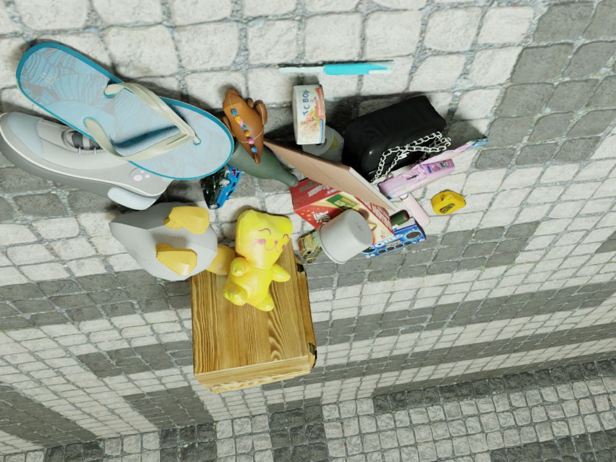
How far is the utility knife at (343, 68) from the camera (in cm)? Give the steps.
Edges: (280, 72), (394, 66)
Physical size parallel to the image plane ≈ 16.3 cm
Size in pixels = √((394 − 280)² + (72 − 66)²) = 114 px
Focal length ≈ 590 px
Depth = focal length × physical size / size in pixels = 590 × 16.3 / 114 = 84.4 cm
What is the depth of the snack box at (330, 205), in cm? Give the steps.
Edges: (290, 194), (392, 232)
Physical size parallel to the image plane ≈ 21.5 cm
Size in pixels = √((392 − 290)² + (232 − 194)²) = 109 px
Depth = focal length × physical size / size in pixels = 590 × 21.5 / 109 = 116.4 cm
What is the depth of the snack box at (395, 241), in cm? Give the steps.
Edges: (365, 257), (421, 227)
Physical size parallel to the image plane ≈ 14.4 cm
Size in pixels = √((421 − 365)² + (257 − 227)²) = 64 px
Depth = focal length × physical size / size in pixels = 590 × 14.4 / 64 = 132.8 cm
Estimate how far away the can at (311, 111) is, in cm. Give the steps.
Edges: (307, 84), (310, 144)
Physical size parallel to the image plane ≈ 8.8 cm
Size in pixels = √((310 − 307)² + (144 − 84)²) = 60 px
Depth = focal length × physical size / size in pixels = 590 × 8.8 / 60 = 86.5 cm
